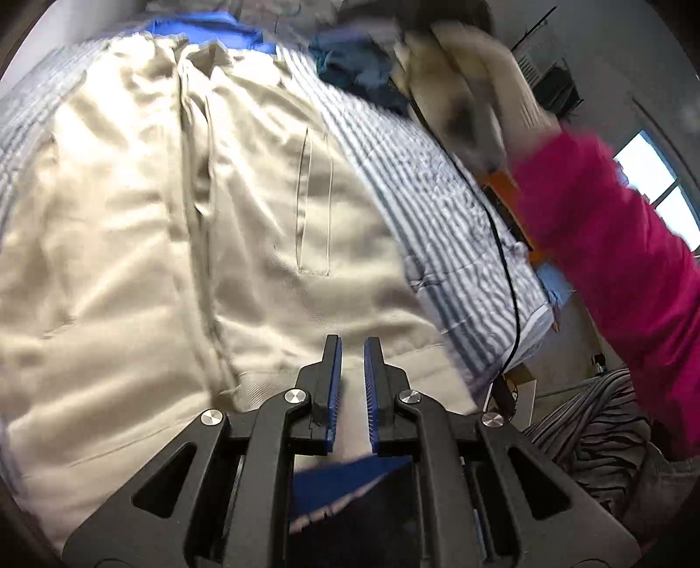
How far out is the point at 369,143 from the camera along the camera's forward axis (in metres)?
0.358

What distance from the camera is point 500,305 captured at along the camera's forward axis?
11.90 inches

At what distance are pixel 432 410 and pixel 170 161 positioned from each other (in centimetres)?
22.6

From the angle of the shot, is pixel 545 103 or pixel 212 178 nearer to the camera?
pixel 212 178

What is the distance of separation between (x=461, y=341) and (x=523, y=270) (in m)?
0.254

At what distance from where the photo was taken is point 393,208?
304 mm

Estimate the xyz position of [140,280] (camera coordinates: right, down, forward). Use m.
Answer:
(-0.111, 0.002, 0.110)

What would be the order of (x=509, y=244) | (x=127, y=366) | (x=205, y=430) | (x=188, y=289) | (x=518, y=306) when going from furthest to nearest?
1. (x=509, y=244)
2. (x=518, y=306)
3. (x=188, y=289)
4. (x=127, y=366)
5. (x=205, y=430)

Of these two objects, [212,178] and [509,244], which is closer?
[212,178]

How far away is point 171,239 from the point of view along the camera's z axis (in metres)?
0.136

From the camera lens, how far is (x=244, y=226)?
161 millimetres

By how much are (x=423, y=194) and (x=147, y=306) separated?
0.343 meters

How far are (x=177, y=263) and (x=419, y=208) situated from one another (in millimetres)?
281

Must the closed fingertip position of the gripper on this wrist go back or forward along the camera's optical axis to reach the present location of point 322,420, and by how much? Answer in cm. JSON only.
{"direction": "back", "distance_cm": 5.4}

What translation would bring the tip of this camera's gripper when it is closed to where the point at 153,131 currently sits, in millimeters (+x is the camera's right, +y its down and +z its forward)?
(-172, -161, 31)

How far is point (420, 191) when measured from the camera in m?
0.354

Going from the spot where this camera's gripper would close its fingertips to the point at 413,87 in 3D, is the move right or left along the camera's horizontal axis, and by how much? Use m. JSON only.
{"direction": "right", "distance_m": 0.039}

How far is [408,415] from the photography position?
76 mm

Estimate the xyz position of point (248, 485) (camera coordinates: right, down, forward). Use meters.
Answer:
(-0.024, 0.049, 0.045)

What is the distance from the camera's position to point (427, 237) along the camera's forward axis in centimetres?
30.3

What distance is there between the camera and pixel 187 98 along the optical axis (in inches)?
7.67

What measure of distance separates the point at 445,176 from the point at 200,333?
1.463 ft

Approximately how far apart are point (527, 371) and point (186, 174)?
3.021 ft

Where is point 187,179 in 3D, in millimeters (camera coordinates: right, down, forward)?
(-120, -71, 162)

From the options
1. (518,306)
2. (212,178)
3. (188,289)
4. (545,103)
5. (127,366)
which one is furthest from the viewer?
(545,103)

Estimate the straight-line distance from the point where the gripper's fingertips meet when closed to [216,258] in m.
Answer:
0.091

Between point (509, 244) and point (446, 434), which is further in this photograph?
point (509, 244)
